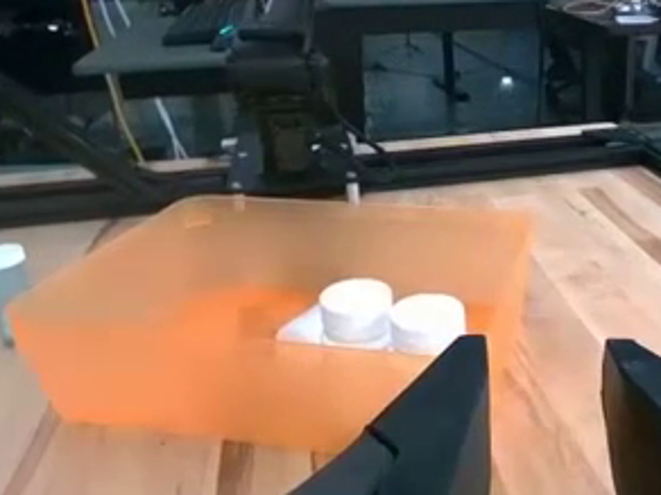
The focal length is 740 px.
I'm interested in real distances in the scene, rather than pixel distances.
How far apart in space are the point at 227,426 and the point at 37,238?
0.391 m

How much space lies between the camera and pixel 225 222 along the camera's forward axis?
1.824 feet

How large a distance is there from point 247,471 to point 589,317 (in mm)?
236

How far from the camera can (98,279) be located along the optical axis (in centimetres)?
46.8

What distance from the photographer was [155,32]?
1556 mm

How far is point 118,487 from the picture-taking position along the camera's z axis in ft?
1.227

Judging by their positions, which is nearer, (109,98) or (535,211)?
(535,211)

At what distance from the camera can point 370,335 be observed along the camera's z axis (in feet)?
1.183

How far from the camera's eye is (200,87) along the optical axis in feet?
4.218

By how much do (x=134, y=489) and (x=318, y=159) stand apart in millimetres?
426

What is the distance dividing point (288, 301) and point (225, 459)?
0.548 feet

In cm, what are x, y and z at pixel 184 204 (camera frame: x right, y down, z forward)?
(-9.8, -3.0, 54.7)

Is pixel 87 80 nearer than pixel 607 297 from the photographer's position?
No

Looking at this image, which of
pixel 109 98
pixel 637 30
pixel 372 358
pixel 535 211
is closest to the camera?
pixel 372 358

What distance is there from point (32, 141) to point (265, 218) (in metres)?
0.438

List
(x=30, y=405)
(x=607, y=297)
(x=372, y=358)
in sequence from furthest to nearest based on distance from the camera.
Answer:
(x=607, y=297), (x=30, y=405), (x=372, y=358)

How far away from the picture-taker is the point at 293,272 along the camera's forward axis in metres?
0.546

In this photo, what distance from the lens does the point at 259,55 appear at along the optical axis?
2.207 ft

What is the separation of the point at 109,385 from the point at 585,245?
36.1 centimetres

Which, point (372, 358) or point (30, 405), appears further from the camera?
point (30, 405)

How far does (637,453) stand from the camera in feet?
0.271

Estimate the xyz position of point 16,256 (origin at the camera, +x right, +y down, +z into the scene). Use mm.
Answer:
(-190, 5, 507)

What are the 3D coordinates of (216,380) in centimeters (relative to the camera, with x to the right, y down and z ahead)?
(-5.2, 6.4, 37.2)
